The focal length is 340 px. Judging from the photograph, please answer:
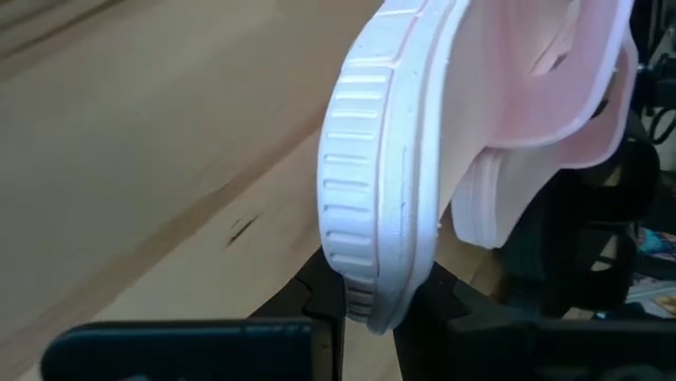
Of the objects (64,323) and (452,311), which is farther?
(64,323)

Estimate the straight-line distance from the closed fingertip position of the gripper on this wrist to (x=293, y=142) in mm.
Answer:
54

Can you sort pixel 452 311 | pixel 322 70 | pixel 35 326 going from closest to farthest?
pixel 452 311 → pixel 35 326 → pixel 322 70

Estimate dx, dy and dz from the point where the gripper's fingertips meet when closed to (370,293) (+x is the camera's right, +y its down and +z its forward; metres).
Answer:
(-0.004, 0.003, -0.034)

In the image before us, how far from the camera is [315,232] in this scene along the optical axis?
14.9cm

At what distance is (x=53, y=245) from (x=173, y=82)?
5.6 centimetres

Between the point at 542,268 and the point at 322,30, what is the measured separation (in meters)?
0.244

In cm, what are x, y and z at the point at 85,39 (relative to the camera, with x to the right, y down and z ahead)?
(-6.6, -4.0, 8.7)

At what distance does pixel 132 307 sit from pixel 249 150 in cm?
6.3

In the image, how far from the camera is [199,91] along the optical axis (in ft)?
0.353

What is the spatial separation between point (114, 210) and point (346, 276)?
0.073 metres

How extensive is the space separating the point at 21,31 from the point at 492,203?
17.7cm

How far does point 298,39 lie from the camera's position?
0.126m

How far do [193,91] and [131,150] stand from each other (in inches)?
1.01

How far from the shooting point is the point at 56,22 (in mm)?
83

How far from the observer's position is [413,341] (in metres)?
0.075

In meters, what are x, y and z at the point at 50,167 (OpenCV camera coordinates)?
(-0.076, -0.007, 0.088)

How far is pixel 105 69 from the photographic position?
3.58 inches

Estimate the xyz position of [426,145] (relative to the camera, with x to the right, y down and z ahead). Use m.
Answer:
(0.017, -0.010, 0.068)

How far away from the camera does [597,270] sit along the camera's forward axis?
0.336m

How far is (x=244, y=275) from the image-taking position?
5.18 inches

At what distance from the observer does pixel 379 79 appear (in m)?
0.071

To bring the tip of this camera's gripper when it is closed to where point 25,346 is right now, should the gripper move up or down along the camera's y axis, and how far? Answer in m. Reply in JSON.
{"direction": "down", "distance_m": 0.023}

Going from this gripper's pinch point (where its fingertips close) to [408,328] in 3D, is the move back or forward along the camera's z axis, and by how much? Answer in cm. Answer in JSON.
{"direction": "back", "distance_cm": 3.1}

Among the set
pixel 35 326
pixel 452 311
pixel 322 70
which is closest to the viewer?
pixel 452 311

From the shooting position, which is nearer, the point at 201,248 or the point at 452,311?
the point at 452,311
